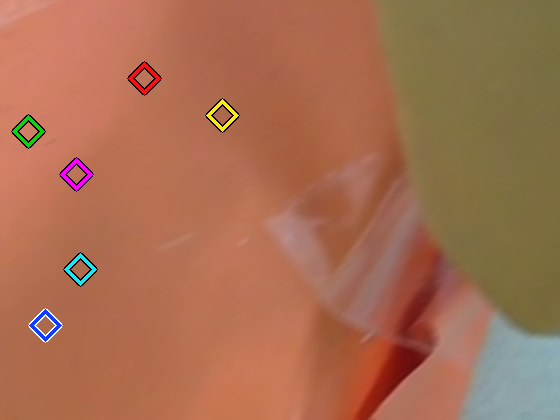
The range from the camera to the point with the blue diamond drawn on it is 11.9 centimeters.
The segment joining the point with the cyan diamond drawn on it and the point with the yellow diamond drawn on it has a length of 3.4 centimeters.
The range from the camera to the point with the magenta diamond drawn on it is 12.4 centimeters.
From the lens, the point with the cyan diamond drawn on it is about 11.9 centimeters away.
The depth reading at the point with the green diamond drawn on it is 13.2 centimeters.
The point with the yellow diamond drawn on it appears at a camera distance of 11.2 centimeters.
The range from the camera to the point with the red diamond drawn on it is 12.1 centimeters.
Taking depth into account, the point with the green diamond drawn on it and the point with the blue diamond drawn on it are 3.5 centimeters apart.
